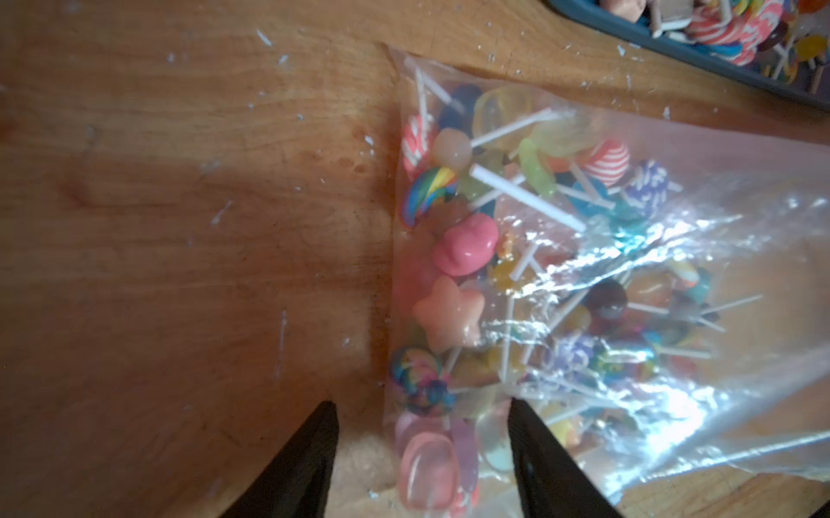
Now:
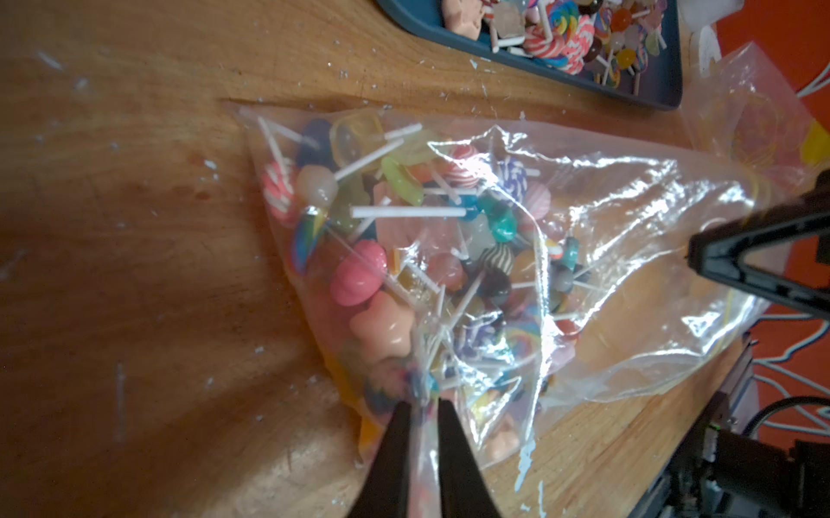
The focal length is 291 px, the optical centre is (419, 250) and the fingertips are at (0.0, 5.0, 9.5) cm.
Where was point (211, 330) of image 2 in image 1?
[353, 295]
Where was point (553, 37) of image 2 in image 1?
[731, 19]
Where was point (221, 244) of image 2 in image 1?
[369, 216]
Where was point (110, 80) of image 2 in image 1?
[303, 57]
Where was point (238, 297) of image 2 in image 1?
[377, 268]
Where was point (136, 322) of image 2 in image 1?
[299, 276]
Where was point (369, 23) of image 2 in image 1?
[521, 5]
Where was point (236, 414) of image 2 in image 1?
[363, 376]
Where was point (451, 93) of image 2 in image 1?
[593, 83]
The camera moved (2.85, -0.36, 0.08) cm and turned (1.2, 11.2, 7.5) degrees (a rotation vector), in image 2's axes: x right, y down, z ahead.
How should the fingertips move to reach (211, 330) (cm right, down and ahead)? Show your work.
Match in image 1: (353, 295)
Lens distortion: small
Without the rotation = (353, 295) rotated by (-1.2, -11.2, -7.5) degrees = (297, 317)
Disparity in x = 297 - 211 = 86 px
Pixels from centre = 297 - 419 = -122 px
Depth = (focal length · move right - pixels from centre · move ahead) / disparity = (291 · 2.85 - (-122) · 0.08) / 86 = (829.35 - (-9.76)) / 86 = 839.11 / 86 = 9.8 cm
Right of the camera ≈ -7.0 cm
Down from the camera ≈ 2.5 cm
From the fingertips = (right, down, depth) - fingertips = (-7.0, 2.5, 9.8) - (0.0, 5.0, 9.5) = (-7.0, -2.5, 0.3) cm
If I closed now, would that point be between the fingertips? no
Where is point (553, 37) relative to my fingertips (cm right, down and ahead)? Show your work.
Match in image 1: (731, 19)
Lens distortion: small
Without the rotation = (731, 19) rotated by (-1.2, -11.2, -7.5) degrees = (600, 33)
Disparity in x = 600 - 553 = 47 px
Pixels from centre = 600 - 419 = 181 px
Depth = (focal length · move right - pixels from centre · move ahead) / disparity = (291 · 2.85 - 181 · 0.08) / 47 = (829.35 - 14.48) / 47 = 814.87 / 47 = 17.3 cm
Right of the camera ≈ 7.9 cm
Down from the camera ≈ -11.9 cm
From the fingertips = (right, down, depth) - fingertips = (7.9, -11.9, 17.3) - (0.0, 5.0, 9.5) = (7.9, -16.9, 7.8) cm
If I closed now, would that point be between the fingertips? no
